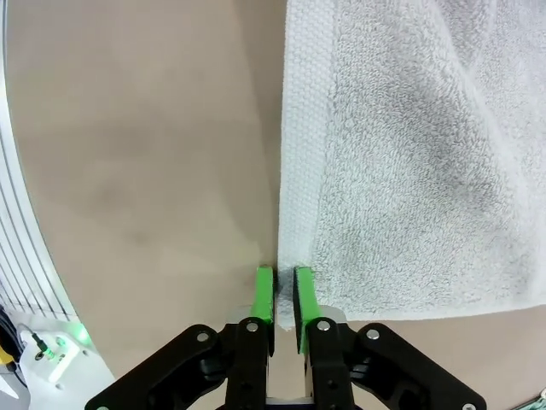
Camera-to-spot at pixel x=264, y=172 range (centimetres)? Roughly 13.3 cm from the viewpoint.
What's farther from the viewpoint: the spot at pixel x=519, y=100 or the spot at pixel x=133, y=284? The spot at pixel x=133, y=284 is further away.
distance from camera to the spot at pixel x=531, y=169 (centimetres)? The depth is 12.4 cm.
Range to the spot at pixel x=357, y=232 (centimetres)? It's about 14.4 cm away.
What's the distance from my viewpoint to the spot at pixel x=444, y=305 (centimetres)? Somewhere near 16.3 cm.
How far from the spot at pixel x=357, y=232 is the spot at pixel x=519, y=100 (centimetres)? Roughly 10.8 cm.
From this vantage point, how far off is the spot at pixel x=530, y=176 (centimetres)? 12.6 cm, roughly.
